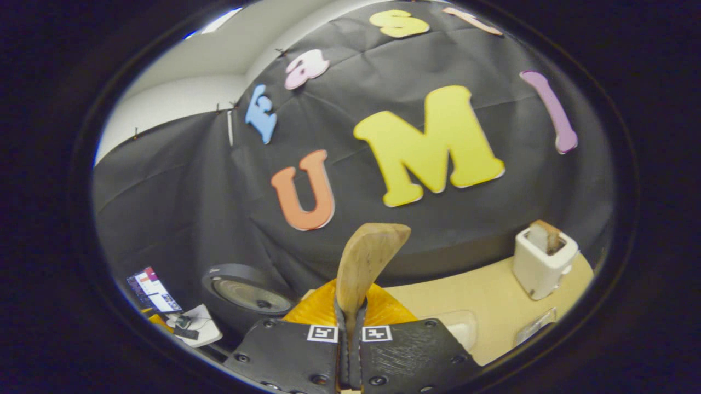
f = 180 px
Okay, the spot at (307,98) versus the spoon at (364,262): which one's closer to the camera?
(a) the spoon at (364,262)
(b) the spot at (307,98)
a
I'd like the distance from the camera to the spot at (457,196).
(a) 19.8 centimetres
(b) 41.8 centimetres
b
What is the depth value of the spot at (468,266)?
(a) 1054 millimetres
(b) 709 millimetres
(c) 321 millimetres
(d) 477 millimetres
d
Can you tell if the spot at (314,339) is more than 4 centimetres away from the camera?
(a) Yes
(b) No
a
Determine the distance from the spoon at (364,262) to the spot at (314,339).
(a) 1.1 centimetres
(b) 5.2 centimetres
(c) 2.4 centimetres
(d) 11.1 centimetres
b
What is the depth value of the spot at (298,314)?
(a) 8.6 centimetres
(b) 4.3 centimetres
a
